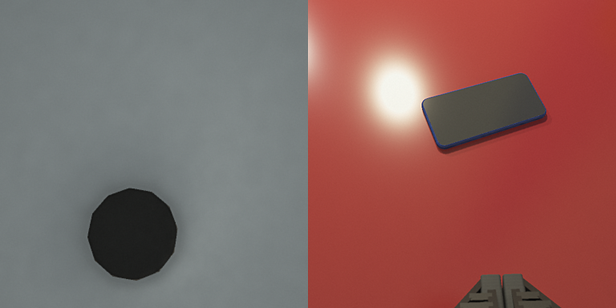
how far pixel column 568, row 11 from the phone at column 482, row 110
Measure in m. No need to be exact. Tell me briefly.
0.23 meters
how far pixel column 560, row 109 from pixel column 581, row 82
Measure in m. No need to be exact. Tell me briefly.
0.06 meters
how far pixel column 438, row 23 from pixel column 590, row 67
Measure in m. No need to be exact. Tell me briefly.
0.22 meters
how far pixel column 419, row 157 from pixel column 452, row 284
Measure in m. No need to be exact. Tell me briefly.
0.14 meters
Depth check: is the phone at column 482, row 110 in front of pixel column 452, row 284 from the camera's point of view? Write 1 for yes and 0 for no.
0
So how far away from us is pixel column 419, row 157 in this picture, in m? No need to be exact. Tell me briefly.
Depth: 0.37 meters.
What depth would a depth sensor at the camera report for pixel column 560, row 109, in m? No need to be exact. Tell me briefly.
0.42 meters from the camera.
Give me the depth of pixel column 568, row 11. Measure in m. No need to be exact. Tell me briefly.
Around 0.49 meters.
